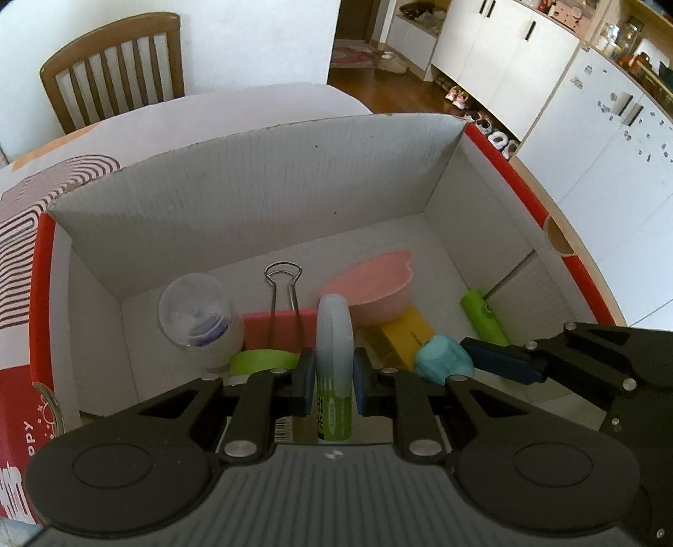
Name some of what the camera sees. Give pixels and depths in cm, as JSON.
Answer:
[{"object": "cardboard box", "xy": [261, 202], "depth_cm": 18.7}, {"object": "glue stick", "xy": [335, 358], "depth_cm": 13.6}]

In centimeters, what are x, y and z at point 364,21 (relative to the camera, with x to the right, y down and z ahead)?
(27.1, -225.4, 204.7)

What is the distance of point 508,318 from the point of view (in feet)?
0.67

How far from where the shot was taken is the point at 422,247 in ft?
0.84

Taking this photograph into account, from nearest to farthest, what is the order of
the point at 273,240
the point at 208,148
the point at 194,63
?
the point at 208,148 < the point at 273,240 < the point at 194,63

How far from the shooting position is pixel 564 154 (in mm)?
1229

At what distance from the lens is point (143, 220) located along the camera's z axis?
15.2cm

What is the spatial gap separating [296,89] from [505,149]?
1744 millimetres

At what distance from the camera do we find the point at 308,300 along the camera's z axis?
0.22m

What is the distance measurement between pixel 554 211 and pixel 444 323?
1.71 metres

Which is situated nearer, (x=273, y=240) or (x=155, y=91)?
(x=273, y=240)

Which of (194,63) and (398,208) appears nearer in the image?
(398,208)

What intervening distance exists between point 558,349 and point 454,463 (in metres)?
0.11

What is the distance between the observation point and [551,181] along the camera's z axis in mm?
1372

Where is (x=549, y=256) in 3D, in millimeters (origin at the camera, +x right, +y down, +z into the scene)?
(129, -14, 155)

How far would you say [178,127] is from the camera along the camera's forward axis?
0.951 ft

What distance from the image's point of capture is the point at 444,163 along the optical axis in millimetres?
220

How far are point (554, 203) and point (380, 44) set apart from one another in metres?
1.93
